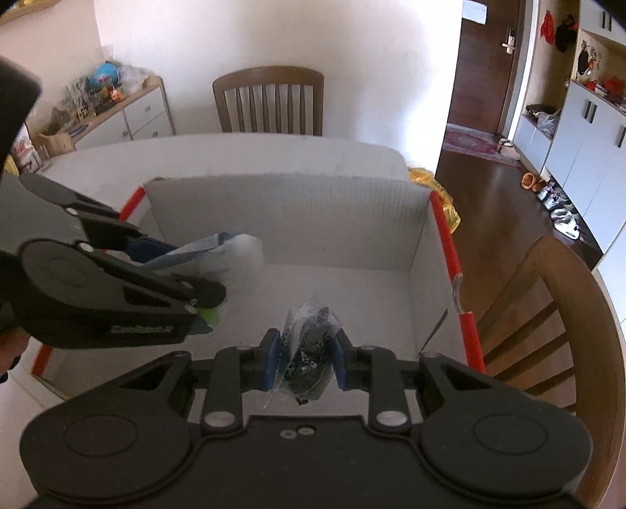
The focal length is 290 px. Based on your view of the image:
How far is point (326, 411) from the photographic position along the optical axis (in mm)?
209

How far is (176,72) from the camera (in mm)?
1005

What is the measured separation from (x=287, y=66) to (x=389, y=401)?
1166mm

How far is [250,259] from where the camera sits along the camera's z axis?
7.07 inches

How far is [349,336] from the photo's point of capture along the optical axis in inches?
9.95

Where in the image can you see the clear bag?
[311,345]

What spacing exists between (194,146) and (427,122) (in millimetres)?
972

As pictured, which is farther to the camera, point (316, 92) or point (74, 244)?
point (316, 92)

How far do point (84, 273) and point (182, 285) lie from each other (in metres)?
0.061

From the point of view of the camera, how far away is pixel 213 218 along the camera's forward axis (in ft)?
0.894

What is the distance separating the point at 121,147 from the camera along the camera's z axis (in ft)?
1.919

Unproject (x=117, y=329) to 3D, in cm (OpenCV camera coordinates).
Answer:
(-6.9, 2.2, 8.8)

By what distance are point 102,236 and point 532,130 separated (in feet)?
9.230

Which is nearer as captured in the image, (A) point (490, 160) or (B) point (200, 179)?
(B) point (200, 179)

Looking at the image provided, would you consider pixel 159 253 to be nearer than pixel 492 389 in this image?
No

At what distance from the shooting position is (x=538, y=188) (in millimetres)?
1655

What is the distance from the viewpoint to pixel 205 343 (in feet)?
0.824

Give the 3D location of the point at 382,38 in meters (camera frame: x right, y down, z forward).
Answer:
(0.282, -0.855, 0.810)
